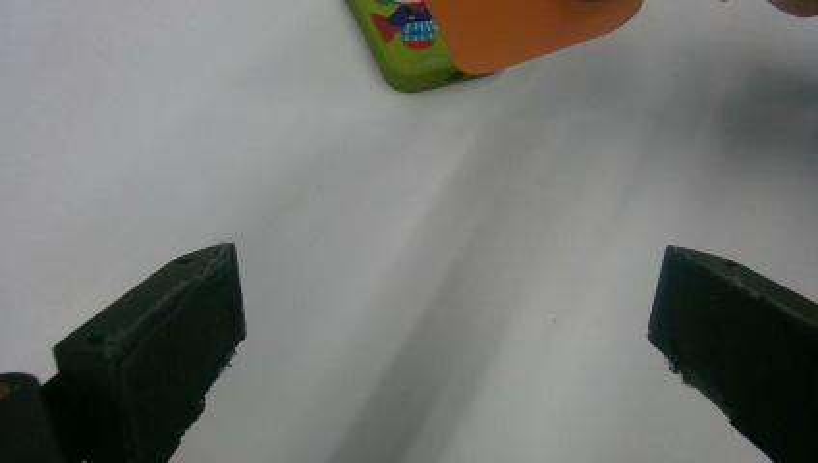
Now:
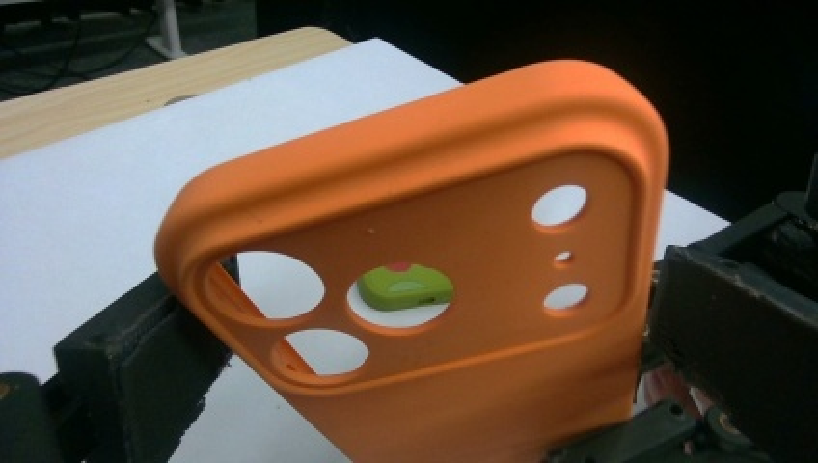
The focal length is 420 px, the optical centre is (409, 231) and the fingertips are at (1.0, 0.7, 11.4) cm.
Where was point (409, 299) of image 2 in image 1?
[436, 76]
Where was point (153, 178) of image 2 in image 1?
out of view
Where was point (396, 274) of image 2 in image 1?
[418, 53]
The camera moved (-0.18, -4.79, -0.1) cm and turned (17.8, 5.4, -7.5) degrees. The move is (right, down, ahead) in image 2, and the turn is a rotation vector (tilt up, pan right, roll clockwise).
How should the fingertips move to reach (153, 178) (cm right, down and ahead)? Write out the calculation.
In image 1: out of view, so can't triangulate
Estimated depth ≈ 27.9 cm
Right of the camera = (x - centre x) * depth / focal length = (153 - 409) * 27.9 / 420 = -17.0 cm
Down from the camera = (y - centre y) * depth / focal length = (178 - 231) * 27.9 / 420 = -3.5 cm
From the fingertips = (right, down, depth) - fingertips = (-17.0, -3.5, 27.9) - (1.0, 0.7, 11.4) = (-18.0, -4.2, 16.5) cm
Would the fingertips close on that exact spot? no
